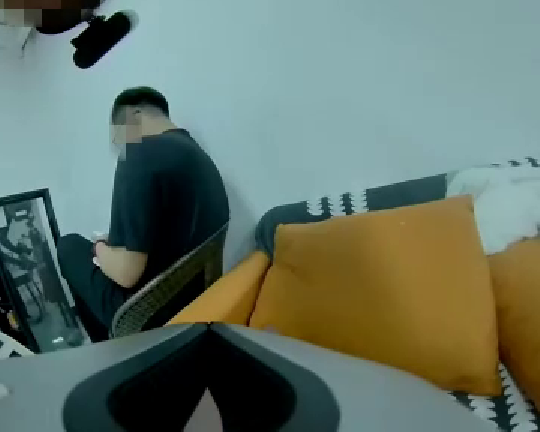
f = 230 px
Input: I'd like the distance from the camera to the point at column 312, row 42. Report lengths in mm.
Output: roughly 635 mm
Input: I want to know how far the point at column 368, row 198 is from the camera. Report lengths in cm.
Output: roughly 65.5 cm
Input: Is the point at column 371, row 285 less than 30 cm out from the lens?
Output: no
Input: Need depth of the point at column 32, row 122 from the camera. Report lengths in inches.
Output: roughly 44.8 in
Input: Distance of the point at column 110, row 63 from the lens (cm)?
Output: roughly 84.5 cm
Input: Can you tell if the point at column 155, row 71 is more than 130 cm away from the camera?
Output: no
